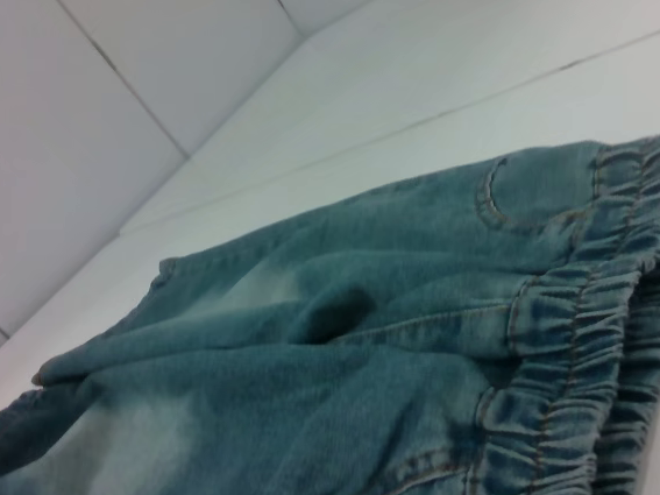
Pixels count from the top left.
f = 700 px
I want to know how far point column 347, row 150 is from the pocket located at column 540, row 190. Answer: 0.355 m
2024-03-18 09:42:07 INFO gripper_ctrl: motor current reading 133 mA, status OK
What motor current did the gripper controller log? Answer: The gripper controller logged a motor current of 133 mA.
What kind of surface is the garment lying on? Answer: A smooth white surface
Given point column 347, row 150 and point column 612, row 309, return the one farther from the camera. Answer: point column 347, row 150
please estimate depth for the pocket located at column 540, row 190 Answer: 0.334 m
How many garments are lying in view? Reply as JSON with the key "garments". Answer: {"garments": 1}
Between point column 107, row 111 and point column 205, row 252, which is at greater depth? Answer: point column 107, row 111
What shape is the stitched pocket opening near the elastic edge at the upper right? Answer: Curved, like a U
